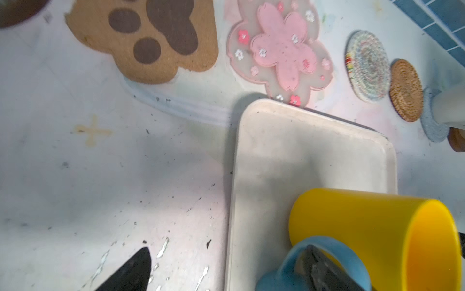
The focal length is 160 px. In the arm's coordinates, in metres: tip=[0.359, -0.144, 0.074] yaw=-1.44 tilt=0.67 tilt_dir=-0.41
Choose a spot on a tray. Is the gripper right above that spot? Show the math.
Tray: pixel (301, 150)
Spot straight below the gripper: (199, 221)
Gap right in the image ≈ 0.126 m
Gap up in the image ≈ 0.068 m
Image right, in the arm's axes = (cos(yaw), sin(yaw)) = (cos(-1.44), sin(-1.44)) = (0.130, -0.991)
Image up, in the arm's axes = (-sin(yaw), cos(yaw)) = (0.991, 0.130)
Move = gap right × image right + gap up × image up = 0.126 × (0.130, -0.991) + 0.068 × (0.991, 0.130) = (0.084, -0.116) m
Target = tip + move = (0.359, -0.144) + (0.084, -0.116) = (0.443, -0.260) m
Length of the move = √(0.084² + (-0.116)²) = 0.143 m
Lined up (within 0.02 m)? 0.143 ≥ 0.02, so no
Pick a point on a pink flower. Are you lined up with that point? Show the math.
Pink flower: pixel (283, 37)
Spot straight below the gripper: (199, 221)
Gap right in the image ≈ 0.103 m
Gap up in the image ≈ 0.200 m
Image right, in the arm's axes = (cos(yaw), sin(yaw)) = (cos(-1.44), sin(-1.44)) = (0.130, -0.991)
Image up, in the arm's axes = (-sin(yaw), cos(yaw)) = (0.991, 0.130)
Move = gap right × image right + gap up × image up = 0.103 × (0.130, -0.991) + 0.200 × (0.991, 0.130) = (0.212, -0.076) m
Target = tip + move = (0.359, -0.144) + (0.212, -0.076) = (0.571, -0.220) m
Length of the move = √(0.212² + (-0.076)²) = 0.225 m
Lined up (within 0.02 m)? 0.225 ≥ 0.02, so no
